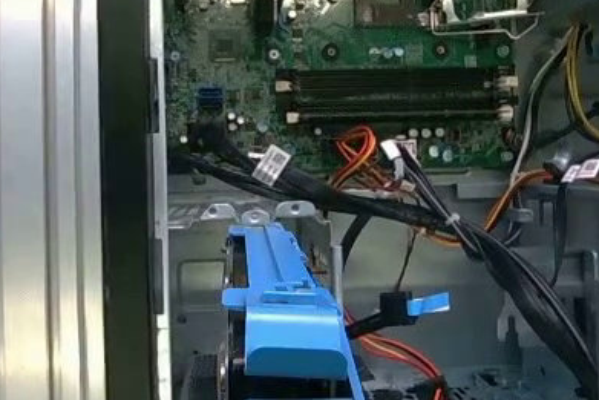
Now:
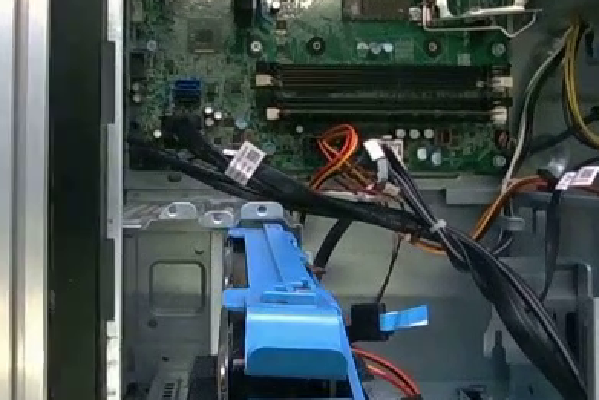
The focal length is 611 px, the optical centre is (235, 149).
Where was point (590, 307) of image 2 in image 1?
[598, 289]
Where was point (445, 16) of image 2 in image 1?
[451, 20]
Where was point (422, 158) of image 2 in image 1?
[433, 156]
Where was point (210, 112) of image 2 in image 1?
[233, 117]
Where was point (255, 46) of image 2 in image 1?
[273, 54]
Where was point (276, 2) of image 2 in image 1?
[292, 11]
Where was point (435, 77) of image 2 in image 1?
[444, 78]
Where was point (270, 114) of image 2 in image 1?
[290, 118]
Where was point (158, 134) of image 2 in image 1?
[184, 139]
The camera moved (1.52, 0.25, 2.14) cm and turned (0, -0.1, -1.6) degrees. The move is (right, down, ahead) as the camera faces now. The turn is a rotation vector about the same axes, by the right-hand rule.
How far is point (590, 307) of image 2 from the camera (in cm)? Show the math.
Match in image 1: (598, 289)
Lens distortion: small
Without the rotation = (598, 289) rotated by (0, 0.1, 1.6) degrees = (595, 299)
Disparity in y = 299 − 307 = -8 px, too small to triangulate
Depth by eye ≈ 24.8 cm
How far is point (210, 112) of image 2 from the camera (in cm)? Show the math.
Match in image 1: (233, 117)
Lens distortion: small
Without the rotation = (233, 117) rotated by (0, 0.1, 1.6) degrees = (235, 117)
Disparity in x = 235 − 210 = 25 px
Pixels from centre = 235 − 235 = 0 px
Depth = (focal length × move right − pixels from centre × move ahead) ÷ disparity = (611 × 1.52 − 0 × 2.14) ÷ 25 = (928.72 − 0) ÷ 25 = 928.72 ÷ 25 = 37.1 cm
